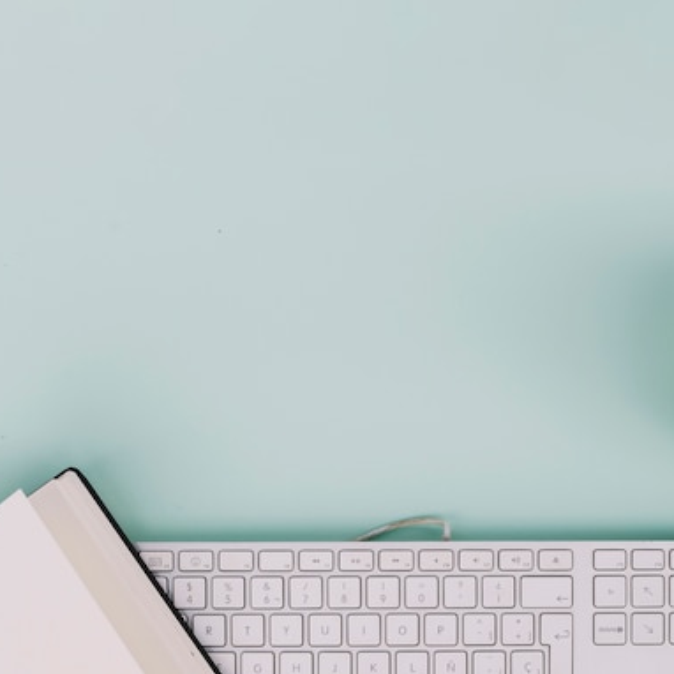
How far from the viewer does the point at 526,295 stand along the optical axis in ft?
2.34

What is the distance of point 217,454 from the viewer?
728mm

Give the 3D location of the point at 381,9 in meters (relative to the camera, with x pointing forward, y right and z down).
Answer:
(0.73, 0.03, -0.24)

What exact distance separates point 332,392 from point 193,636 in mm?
197

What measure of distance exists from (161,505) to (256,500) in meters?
0.07

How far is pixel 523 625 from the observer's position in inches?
26.6

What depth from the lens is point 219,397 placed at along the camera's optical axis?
0.73 metres

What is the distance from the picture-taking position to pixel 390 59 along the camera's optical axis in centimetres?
72

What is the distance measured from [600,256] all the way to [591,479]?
0.16 metres

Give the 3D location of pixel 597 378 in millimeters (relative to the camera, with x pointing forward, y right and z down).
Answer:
(707, 191, 30)

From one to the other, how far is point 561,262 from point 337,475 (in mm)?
228

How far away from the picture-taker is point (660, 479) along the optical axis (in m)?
0.70

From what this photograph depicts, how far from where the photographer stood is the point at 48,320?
29.3 inches

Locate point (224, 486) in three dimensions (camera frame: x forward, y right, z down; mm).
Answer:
(727, -82, 110)

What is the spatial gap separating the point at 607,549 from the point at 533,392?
0.41ft

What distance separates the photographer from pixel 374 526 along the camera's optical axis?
2.34ft

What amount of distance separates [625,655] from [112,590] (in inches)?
14.1

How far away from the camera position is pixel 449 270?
2.36ft
